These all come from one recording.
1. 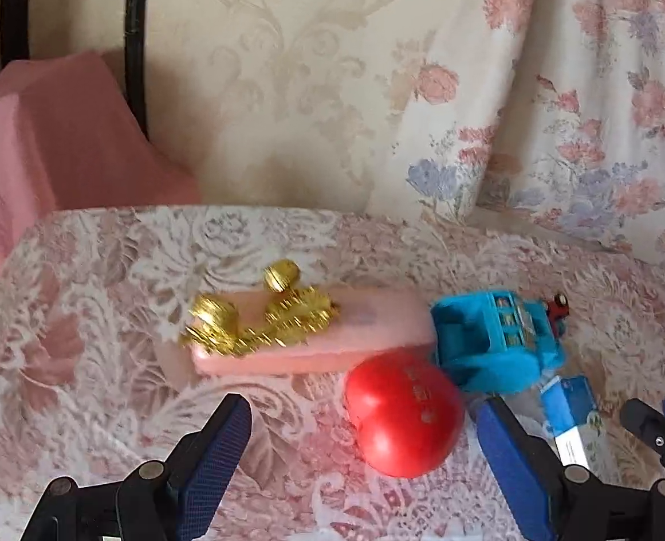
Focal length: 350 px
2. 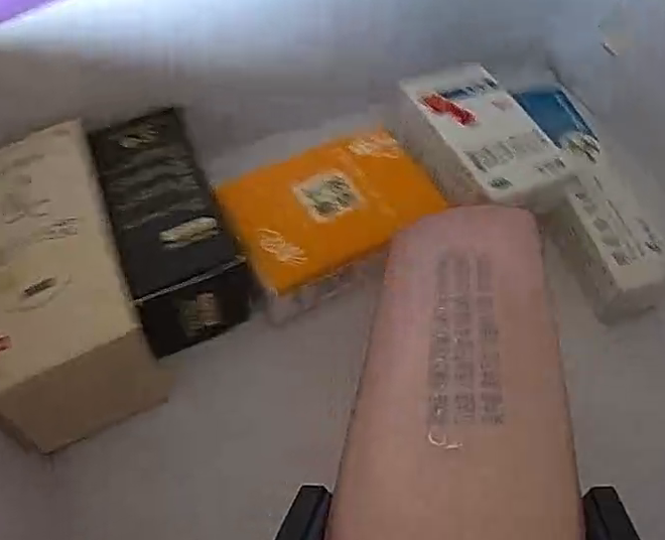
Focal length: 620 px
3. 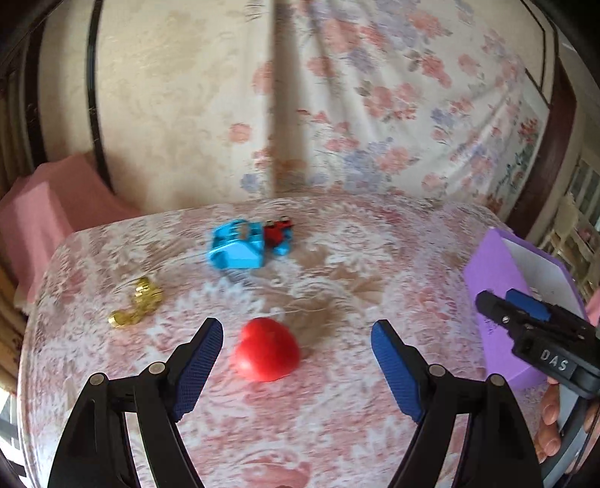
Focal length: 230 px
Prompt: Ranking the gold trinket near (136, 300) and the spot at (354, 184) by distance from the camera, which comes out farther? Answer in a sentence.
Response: Ranking the gold trinket near (136, 300) and the spot at (354, 184) by depth, the farther comes out as the spot at (354, 184).

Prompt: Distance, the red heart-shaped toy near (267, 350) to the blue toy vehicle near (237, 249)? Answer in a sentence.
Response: The distance from the red heart-shaped toy near (267, 350) to the blue toy vehicle near (237, 249) is 0.15 m.

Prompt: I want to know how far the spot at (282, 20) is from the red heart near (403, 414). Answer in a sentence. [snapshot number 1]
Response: In the real scene, the spot at (282, 20) and the red heart near (403, 414) are separated by 0.55 m, point to point.

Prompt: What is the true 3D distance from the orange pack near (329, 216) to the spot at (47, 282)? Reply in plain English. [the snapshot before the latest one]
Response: Straight-line distance, the orange pack near (329, 216) to the spot at (47, 282): 0.10 m.

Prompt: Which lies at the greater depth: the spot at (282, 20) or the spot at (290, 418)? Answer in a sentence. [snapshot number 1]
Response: Of the spot at (282, 20) and the spot at (290, 418), the more distant from the viewpoint is the spot at (282, 20).

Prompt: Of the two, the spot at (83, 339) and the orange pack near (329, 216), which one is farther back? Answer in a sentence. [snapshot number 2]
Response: Between the orange pack near (329, 216) and the spot at (83, 339), the one that lies farther from the camera is the orange pack near (329, 216).

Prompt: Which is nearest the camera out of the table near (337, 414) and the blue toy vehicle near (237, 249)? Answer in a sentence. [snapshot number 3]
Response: Out of the table near (337, 414) and the blue toy vehicle near (237, 249), closest to the camera is the table.

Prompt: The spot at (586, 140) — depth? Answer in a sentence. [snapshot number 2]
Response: Seen from the camera, the spot at (586, 140) lies at a depth of 0.25 m.

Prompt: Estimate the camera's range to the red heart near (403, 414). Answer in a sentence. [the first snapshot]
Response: Seen from the camera, the red heart near (403, 414) lies at a depth of 0.15 m.

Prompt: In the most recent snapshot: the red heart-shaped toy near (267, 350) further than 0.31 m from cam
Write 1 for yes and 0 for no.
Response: 0

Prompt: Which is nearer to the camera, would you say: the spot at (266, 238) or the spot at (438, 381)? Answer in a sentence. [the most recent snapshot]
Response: Between the spot at (438, 381) and the spot at (266, 238), the nearer to the camera turns out to be the spot at (438, 381).

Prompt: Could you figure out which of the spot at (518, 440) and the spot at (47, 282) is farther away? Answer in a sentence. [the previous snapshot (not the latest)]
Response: Looking at the spot at (518, 440) and the spot at (47, 282), the one further back is the spot at (47, 282).

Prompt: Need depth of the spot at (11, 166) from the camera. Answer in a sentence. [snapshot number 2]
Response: From the lens, the spot at (11, 166) is about 0.20 m away.

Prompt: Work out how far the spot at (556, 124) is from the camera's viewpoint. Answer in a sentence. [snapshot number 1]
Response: Seen from the camera, the spot at (556, 124) lies at a depth of 0.45 m.

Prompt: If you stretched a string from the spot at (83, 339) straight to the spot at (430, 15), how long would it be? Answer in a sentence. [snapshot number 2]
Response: In the real scene, the spot at (83, 339) and the spot at (430, 15) are separated by 0.19 m, point to point.

